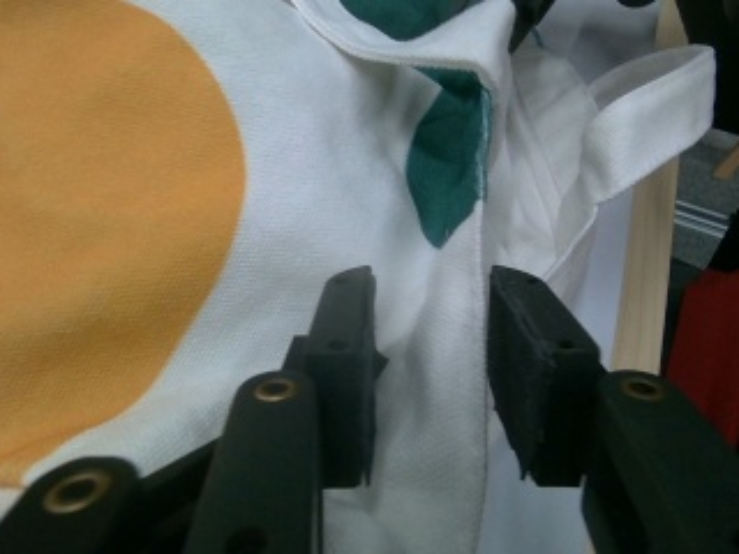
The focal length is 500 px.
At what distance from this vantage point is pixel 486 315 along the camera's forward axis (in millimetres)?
94

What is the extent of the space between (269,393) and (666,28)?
0.351 m

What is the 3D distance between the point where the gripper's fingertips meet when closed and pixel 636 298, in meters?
0.106

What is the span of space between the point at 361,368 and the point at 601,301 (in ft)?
0.425

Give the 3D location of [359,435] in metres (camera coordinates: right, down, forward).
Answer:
(-0.002, 0.024, 0.075)

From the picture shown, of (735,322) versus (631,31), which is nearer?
(735,322)

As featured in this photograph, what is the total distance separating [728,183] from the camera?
1.295m

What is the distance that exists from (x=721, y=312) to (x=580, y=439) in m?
0.211

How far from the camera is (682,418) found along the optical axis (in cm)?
6.0

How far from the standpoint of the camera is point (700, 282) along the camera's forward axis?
0.813ft

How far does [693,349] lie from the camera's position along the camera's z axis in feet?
0.729

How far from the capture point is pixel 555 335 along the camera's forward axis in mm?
73

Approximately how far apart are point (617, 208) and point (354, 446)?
170 millimetres

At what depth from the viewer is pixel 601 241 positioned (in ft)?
0.618

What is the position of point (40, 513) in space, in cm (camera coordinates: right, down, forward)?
(-3.4, 2.4, 5.2)

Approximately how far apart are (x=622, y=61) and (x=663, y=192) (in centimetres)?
10.3

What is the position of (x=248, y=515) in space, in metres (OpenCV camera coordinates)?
(-0.012, 0.024, 0.050)

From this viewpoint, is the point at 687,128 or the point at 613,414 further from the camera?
the point at 687,128

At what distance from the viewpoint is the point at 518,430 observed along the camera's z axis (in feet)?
0.262

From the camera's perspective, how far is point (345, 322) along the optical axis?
0.268 feet

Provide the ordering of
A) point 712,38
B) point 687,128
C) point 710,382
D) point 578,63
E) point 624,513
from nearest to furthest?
point 624,513 < point 687,128 < point 710,382 < point 578,63 < point 712,38

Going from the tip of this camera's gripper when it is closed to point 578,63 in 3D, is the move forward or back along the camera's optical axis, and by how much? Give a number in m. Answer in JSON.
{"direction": "forward", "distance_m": 0.152}

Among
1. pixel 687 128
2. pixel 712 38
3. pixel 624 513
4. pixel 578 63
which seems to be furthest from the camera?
pixel 712 38

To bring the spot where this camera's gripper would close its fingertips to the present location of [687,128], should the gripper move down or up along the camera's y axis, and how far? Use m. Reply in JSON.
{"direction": "up", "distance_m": 0.054}

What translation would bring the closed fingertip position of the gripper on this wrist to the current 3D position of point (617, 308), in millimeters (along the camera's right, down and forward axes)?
(75, 3, 60)

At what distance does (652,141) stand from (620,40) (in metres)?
0.192
